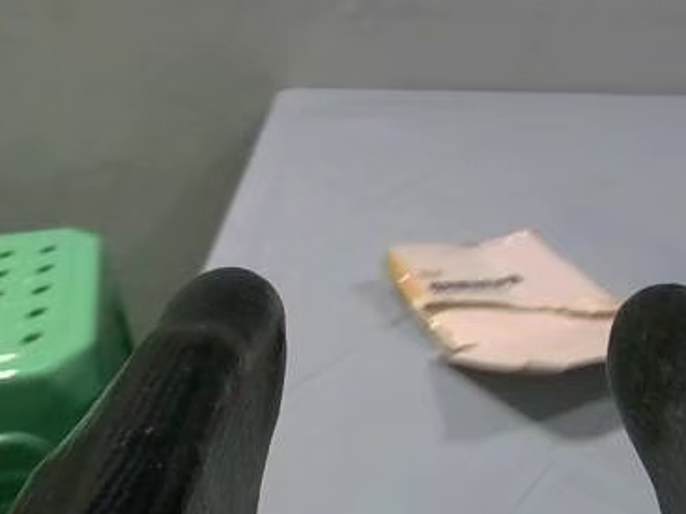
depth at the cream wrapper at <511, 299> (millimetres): 384
